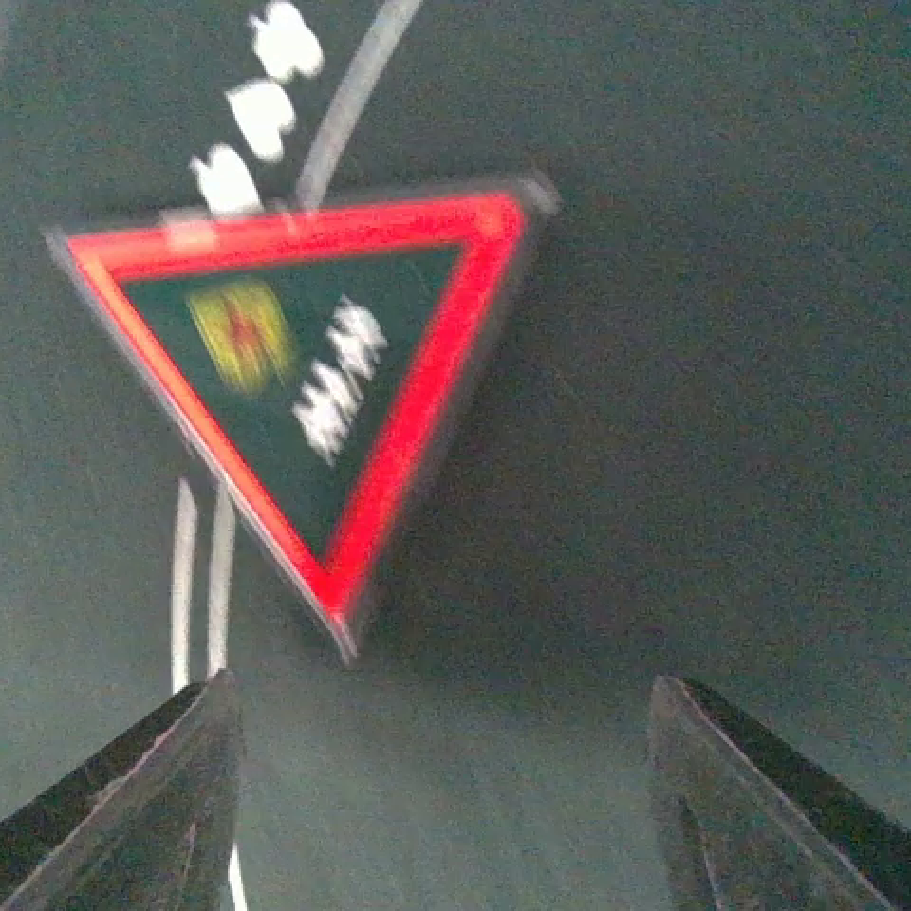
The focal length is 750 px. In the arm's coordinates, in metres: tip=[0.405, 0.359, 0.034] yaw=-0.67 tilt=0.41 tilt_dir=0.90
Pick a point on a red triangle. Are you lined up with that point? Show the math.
Red triangle: at (490, 219)
Where the gripper would land: (446, 675)
Offset right in the image ≈ 0.006 m
Offset up in the image ≈ 0.065 m
Image right, in the arm's axes = (cos(yaw), sin(yaw)) = (cos(-0.67), sin(-0.67)) = (0.784, -0.621)
Image up, in the arm's axes = (-sin(yaw), cos(yaw)) = (0.621, 0.784)
Move = offset right × image right + offset up × image up = 0.006 × (0.784, -0.621) + 0.065 × (0.621, 0.784) = (0.045, 0.047) m
New position = tip + move = (0.405, 0.359) + (0.045, 0.047) = (0.450, 0.406) m
Distance to move = √(0.045² + 0.047²) = 0.065 m
Lined up (within 0.02 m)? 0.065 ≥ 0.02, so no
